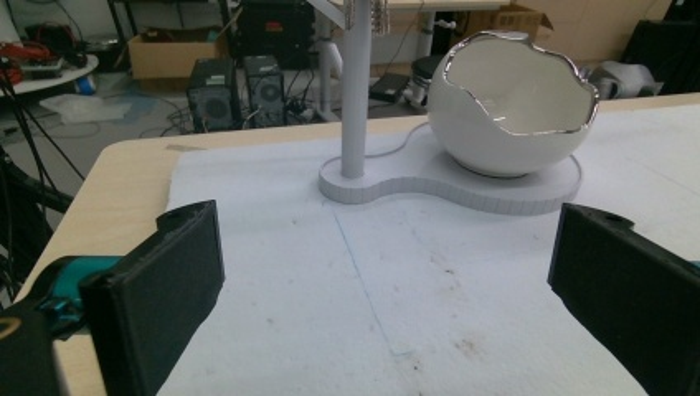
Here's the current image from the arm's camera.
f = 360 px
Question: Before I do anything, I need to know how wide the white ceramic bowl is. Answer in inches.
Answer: Roughly 5.1in.

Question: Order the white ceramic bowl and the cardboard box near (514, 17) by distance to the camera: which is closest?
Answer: The white ceramic bowl.

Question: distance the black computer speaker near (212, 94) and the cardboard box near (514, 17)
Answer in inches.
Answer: Roughly 72.9in.

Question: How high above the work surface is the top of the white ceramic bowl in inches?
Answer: Roughly 4.5in.

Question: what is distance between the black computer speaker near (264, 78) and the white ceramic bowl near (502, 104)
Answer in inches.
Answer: Roughly 54.2in.

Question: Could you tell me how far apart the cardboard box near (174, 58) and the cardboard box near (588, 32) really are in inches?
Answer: Roughly 118.4in.

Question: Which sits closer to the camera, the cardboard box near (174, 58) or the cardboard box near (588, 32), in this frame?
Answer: The cardboard box near (174, 58).

